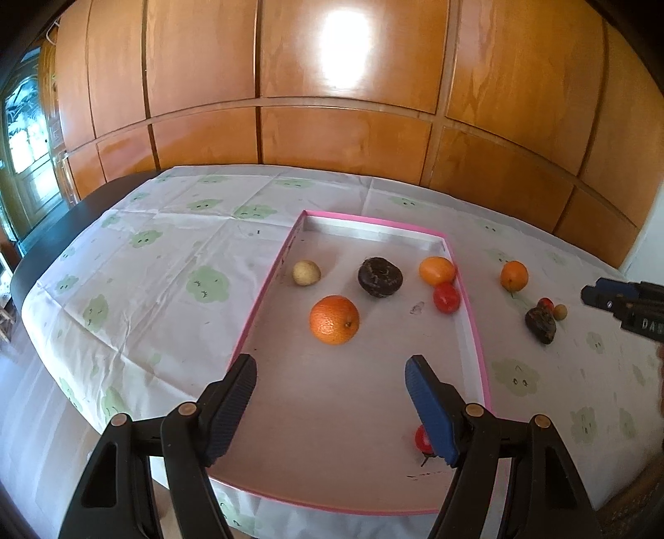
The dark brown fruit seen at column 379, row 275 stays put; if you carried the tangerine seen at column 515, row 274 there, would you move it right or left across the image?
Answer:
left
If the tangerine seen at column 515, row 274 were picked up and set down at the pink tray seen at column 328, row 425, which way would it have moved across the image: left or right?
Answer:
left
The dark brown fruit seen at column 379, row 275 wider than 0.8in?
Answer:
yes
In the photo, is the orange seen at column 333, row 317 further right or further left than the tangerine seen at column 515, row 274?
Answer:
left
